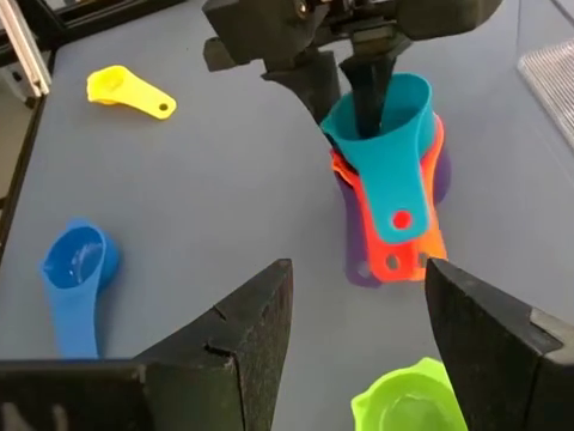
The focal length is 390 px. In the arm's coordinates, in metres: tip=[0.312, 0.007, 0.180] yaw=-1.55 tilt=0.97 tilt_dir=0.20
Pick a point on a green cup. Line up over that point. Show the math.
Green cup: at (407, 402)
Where the gripper would land: (416, 388)
Gap right in the picture ≈ -0.007 m
Gap up in the picture ≈ -0.005 m
Picture right, in the arm's axes = (cos(yaw), sin(yaw)) = (cos(-1.55), sin(-1.55)) = (0.021, -1.000)
Picture up, in the arm's axes = (-sin(yaw), cos(yaw)) = (1.000, 0.021)
Move = gap right × picture right + gap up × picture up = -0.007 × (0.021, -1.000) + (-0.005) × (1.000, 0.021) = (-0.005, 0.007) m
Target = tip + move = (0.312, 0.007) + (-0.005, 0.007) = (0.307, 0.014) m
Distance to move = √((-0.005)² + 0.007²) = 0.009 m
Already lined up (within 0.02 m)? 0.009 < 0.02, so yes
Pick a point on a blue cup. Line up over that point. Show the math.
Blue cup: at (383, 156)
Where the gripper would land: (416, 388)
Gap right in the picture ≈ -0.002 m
Gap up in the picture ≈ 0.119 m
Picture right, in the arm's axes = (cos(yaw), sin(yaw)) = (cos(-1.55), sin(-1.55)) = (0.021, -1.000)
Picture up, in the arm's axes = (-sin(yaw), cos(yaw)) = (1.000, 0.021)
Move = gap right × picture right + gap up × picture up = -0.002 × (0.021, -1.000) + 0.119 × (1.000, 0.021) = (0.119, 0.004) m
Target = tip + move = (0.312, 0.007) + (0.119, 0.004) = (0.431, 0.011) m
Distance to move = √(0.119² + 0.004²) = 0.119 m
Already lined up (within 0.02 m)? 0.119 ≥ 0.02, so no
